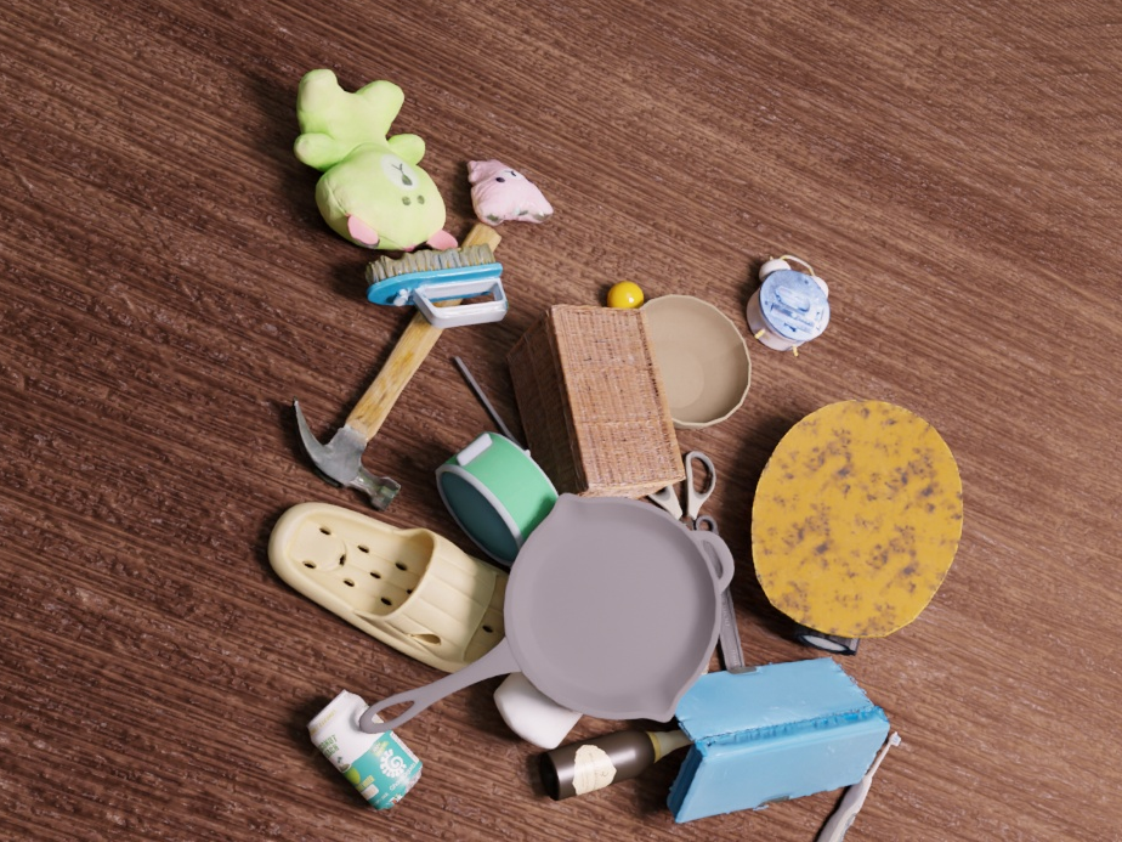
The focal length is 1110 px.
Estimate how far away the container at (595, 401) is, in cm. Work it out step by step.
Edge pixels: (562, 304), (619, 496)
Physical size parallel to the image plane: about 20.1 cm
Apparent size = sqrt((619 - 562)^2 + (496 - 304)^2) = 200 px
Depth = focal length * physical size / apparent size = 1110 * 20.1 / 200 = 111.6 cm
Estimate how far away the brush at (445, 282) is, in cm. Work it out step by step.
Edge pixels: (366, 297), (501, 281)
Physical size parallel to the image plane: about 13.6 cm
Apparent size = sqrt((501 - 366)^2 + (297 - 281)^2) = 136 px
Depth = focal length * physical size / apparent size = 1110 * 13.6 / 136 = 111.0 cm
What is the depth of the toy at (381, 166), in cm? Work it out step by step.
Edge pixels: (328, 69), (388, 251)
Physical size parallel to the image plane: about 19.8 cm
Apparent size = sqrt((388 - 328)^2 + (251 - 69)^2) = 192 px
Depth = focal length * physical size / apparent size = 1110 * 19.8 / 192 = 114.5 cm
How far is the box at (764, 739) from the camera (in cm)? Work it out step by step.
Edge pixels: (680, 769), (889, 727)
Physical size parallel to the image plane: about 21.1 cm
Apparent size = sqrt((889 - 680)^2 + (769 - 727)^2) = 213 px
Depth = focal length * physical size / apparent size = 1110 * 21.1 / 213 = 110.0 cm
